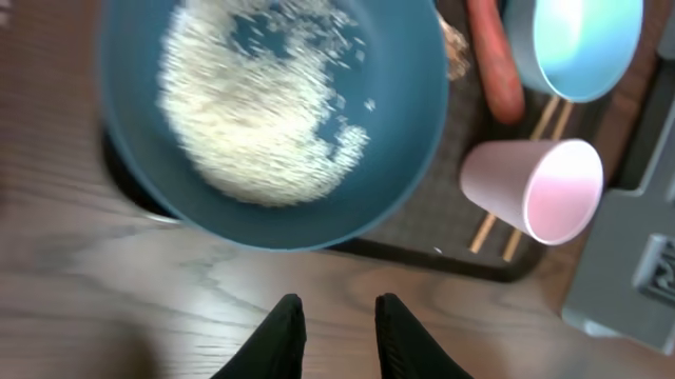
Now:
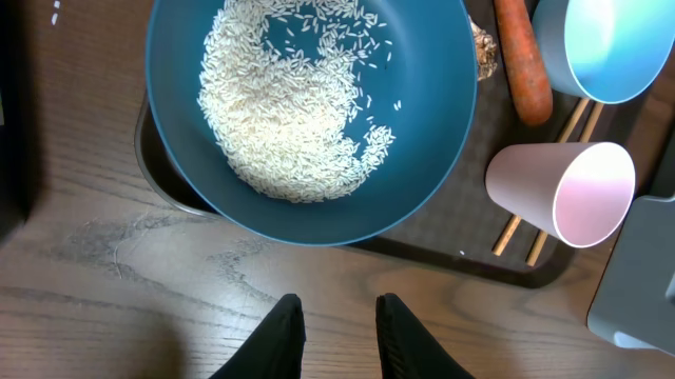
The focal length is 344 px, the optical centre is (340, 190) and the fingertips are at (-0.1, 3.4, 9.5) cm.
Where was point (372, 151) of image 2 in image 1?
[347, 152]
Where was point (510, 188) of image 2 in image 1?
[483, 185]
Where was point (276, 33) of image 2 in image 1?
[244, 33]
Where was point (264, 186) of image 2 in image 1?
[234, 191]
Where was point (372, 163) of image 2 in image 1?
[347, 165]
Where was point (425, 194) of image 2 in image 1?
[399, 194]
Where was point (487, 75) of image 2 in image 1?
[460, 74]
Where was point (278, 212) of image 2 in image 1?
[250, 216]
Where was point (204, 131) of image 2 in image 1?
[165, 134]
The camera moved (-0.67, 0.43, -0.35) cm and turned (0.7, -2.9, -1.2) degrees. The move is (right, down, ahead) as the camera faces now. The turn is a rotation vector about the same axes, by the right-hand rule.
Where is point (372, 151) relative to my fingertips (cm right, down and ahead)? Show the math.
Match in image 1: (347, 152)
Lens distortion: small
Corrected for the turn = (347, 152) rotated by (-0.7, 2.9, 1.2) degrees = (365, 157)
Disparity in x = 365 − 372 = -7 px, too small to triangulate
Depth ≈ 26.5 cm
Right of the camera = (x − centre x) × depth / focal length = (372 − 340) × 26.5 / 344 = 2.5 cm
Down from the camera = (y − centre y) × depth / focal length = (151 − 190) × 26.5 / 344 = -3.0 cm
From the fingertips = (right, down, depth) − fingertips = (2.5, -3.0, 26.5) − (-0.1, 3.4, 9.5) = (2.6, -6.4, 17.0) cm
Between the fingers? no
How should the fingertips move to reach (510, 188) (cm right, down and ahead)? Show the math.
Match in image 1: (483, 185)
Lens distortion: small
Corrected for the turn = (483, 185) rotated by (-0.7, 2.9, 1.2) degrees = (504, 192)
Disparity in x = 504 − 510 = -6 px, too small to triangulate
Depth ≈ 27.4 cm
Right of the camera = (x − centre x) × depth / focal length = (510 − 340) × 27.4 / 344 = 13.5 cm
Down from the camera = (y − centre y) × depth / focal length = (188 − 190) × 27.4 / 344 = -0.2 cm
From the fingertips = (right, down, depth) − fingertips = (13.5, -0.2, 27.4) − (-0.1, 3.4, 9.5) = (13.6, -3.6, 17.9) cm
Between the fingers? no
